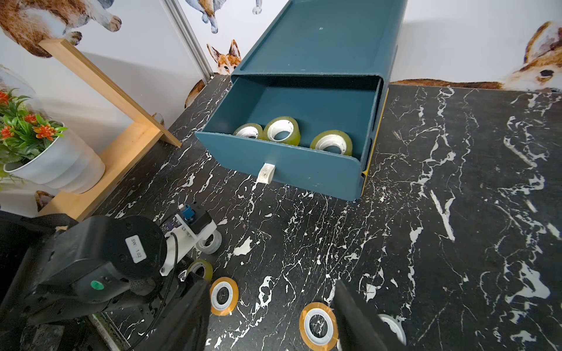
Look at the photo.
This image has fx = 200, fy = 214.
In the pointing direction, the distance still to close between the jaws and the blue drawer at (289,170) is 128 millimetres.
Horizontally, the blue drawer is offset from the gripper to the right.
